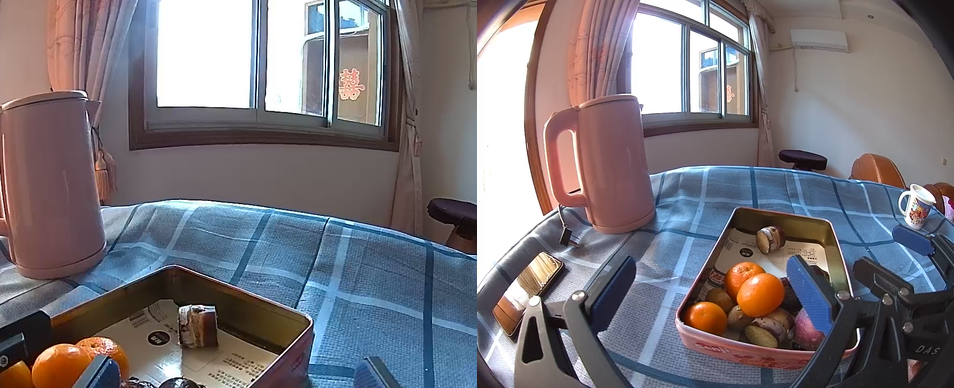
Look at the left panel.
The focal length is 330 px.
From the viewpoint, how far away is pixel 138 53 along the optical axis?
3.556 feet

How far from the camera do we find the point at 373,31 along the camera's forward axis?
199.9cm

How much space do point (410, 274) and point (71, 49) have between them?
104.5 centimetres

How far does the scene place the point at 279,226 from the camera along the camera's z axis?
0.400m

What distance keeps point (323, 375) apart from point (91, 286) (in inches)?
10.14

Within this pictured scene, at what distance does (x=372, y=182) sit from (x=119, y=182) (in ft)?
5.273

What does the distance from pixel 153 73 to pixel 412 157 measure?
181.6 cm

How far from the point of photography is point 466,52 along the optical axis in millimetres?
1868

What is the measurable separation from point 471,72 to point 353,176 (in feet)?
4.344

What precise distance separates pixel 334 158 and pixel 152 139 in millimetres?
1049

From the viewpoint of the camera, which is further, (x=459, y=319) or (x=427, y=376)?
(x=459, y=319)

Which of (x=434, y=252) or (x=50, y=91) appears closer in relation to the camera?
(x=434, y=252)

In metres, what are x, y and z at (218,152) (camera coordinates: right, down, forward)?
(-0.083, -0.173, 1.358)

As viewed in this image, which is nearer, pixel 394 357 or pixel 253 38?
pixel 394 357

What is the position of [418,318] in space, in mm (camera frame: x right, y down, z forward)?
(178, 112, 269)

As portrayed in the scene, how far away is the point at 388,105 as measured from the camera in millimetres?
2081

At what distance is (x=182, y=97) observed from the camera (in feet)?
4.351

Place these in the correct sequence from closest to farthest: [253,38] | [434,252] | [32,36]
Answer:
[434,252]
[32,36]
[253,38]

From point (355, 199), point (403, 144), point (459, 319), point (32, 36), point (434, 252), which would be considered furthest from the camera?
point (403, 144)

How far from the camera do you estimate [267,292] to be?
31.4 centimetres

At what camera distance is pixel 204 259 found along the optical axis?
0.377 meters

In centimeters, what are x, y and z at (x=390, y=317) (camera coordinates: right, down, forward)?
(14.6, 11.1, 27.3)

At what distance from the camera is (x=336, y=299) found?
301 millimetres
